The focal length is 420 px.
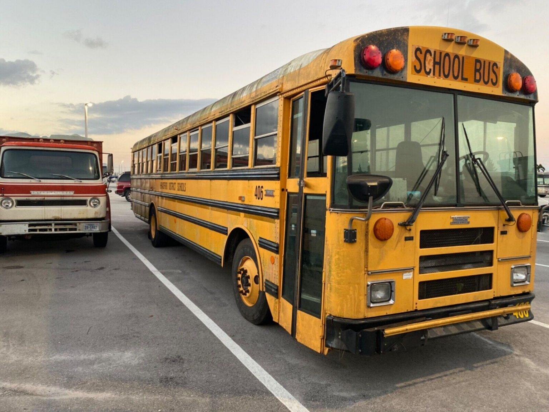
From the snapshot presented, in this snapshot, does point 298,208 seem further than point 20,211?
No

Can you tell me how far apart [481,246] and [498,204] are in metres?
0.39

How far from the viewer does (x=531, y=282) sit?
373 cm

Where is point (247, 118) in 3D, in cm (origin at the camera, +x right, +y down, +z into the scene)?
(-30, -98, 477)

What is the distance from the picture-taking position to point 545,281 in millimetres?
6773

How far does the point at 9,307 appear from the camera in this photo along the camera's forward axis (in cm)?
511

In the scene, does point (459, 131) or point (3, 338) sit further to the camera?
point (3, 338)

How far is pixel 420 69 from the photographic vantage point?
10.6ft

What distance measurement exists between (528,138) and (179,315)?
399 centimetres

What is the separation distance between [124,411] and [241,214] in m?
2.40

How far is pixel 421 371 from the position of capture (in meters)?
3.53

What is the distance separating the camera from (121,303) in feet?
17.4

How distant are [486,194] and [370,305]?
4.54 feet

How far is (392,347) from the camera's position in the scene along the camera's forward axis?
10.1 feet

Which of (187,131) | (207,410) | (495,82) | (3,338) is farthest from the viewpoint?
(187,131)

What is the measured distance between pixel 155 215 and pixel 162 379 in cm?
653

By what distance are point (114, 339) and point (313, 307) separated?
2.11 meters

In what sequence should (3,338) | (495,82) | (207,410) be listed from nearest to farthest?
(207,410) < (495,82) < (3,338)

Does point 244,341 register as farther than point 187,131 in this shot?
No

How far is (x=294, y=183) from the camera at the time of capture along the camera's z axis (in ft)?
12.2

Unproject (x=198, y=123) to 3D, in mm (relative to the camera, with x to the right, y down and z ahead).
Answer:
(-1155, -1259, 6438)

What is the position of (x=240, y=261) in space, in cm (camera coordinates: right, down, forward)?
(-38, 63, 479)

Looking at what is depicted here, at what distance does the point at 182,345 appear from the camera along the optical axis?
4.03m
